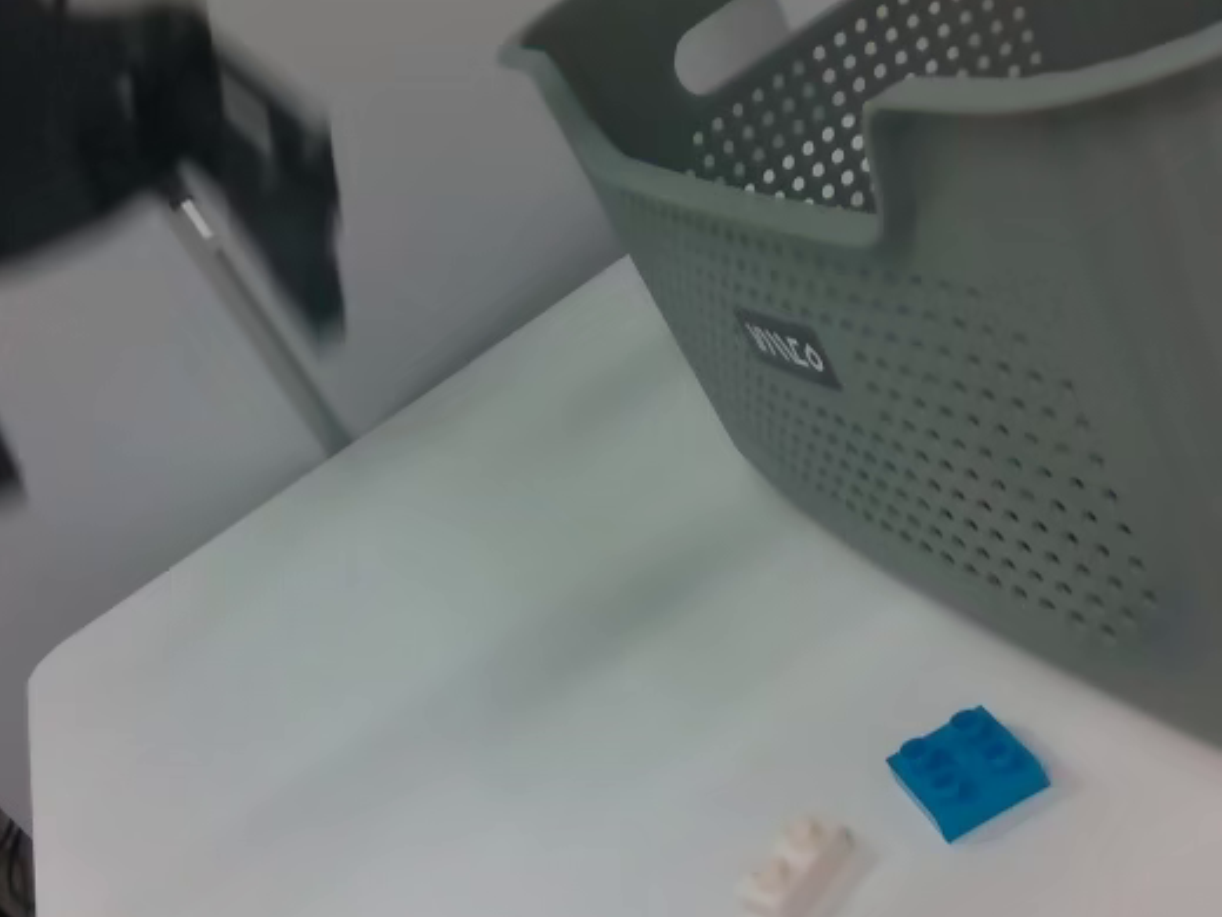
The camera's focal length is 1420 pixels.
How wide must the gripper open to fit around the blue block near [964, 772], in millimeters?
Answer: 32
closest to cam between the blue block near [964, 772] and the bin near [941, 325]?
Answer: bin
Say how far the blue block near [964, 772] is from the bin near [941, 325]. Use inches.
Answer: 5.1
